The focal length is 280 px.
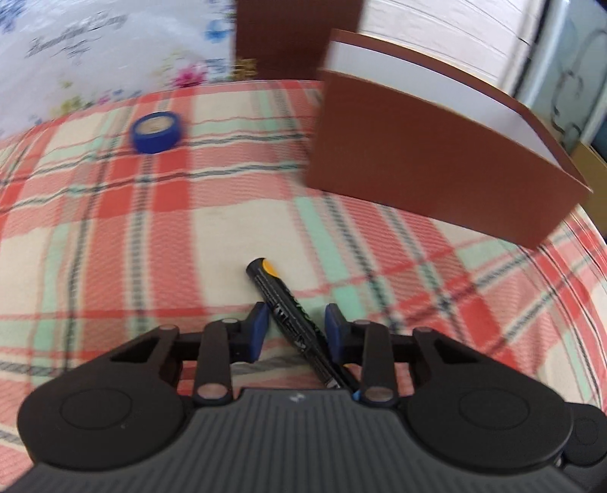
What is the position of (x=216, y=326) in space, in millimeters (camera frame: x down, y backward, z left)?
(29, -95, 28)

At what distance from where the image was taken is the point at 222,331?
9.2 cm

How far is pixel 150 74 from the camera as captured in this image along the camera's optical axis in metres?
0.312

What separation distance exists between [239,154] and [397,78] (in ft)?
0.675

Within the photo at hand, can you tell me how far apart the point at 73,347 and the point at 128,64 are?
36.9 centimetres

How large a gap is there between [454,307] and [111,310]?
8.71 inches

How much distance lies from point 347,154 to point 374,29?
0.364 m

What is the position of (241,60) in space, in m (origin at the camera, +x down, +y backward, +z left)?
(-0.268, -0.346, 0.078)

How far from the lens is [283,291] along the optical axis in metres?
0.148

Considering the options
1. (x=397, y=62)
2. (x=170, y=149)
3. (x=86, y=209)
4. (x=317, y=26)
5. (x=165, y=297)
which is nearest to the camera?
(x=165, y=297)

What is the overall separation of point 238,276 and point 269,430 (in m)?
0.122

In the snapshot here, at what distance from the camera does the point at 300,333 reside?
0.135 meters

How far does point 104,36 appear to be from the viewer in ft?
0.776

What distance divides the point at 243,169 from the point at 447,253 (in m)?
0.181

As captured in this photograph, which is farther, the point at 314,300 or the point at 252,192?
the point at 252,192

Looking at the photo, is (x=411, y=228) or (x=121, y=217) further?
(x=411, y=228)

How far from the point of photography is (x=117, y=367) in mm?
62

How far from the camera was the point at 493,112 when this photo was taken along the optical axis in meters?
0.284

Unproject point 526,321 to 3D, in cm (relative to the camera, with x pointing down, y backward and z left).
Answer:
(6.2, -16.7, -18.7)

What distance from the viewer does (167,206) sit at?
194mm

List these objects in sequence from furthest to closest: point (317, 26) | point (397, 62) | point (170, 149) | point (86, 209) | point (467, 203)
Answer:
point (317, 26)
point (397, 62)
point (170, 149)
point (467, 203)
point (86, 209)

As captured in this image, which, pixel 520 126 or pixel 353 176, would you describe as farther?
pixel 520 126

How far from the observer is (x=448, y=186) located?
19.6cm
